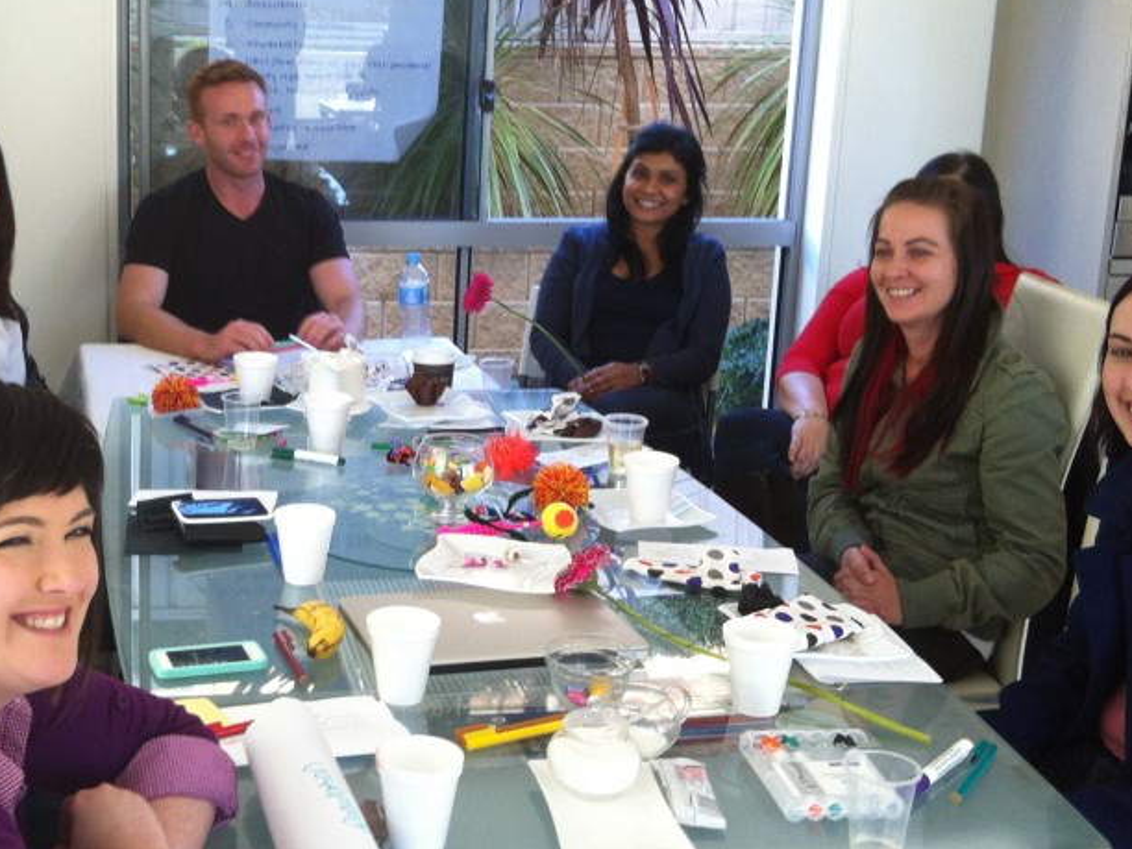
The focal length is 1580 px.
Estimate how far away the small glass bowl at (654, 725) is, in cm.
148.4
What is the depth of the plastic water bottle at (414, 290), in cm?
366.6
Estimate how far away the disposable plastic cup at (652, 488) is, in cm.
216.6
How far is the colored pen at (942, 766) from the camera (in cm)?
148.1
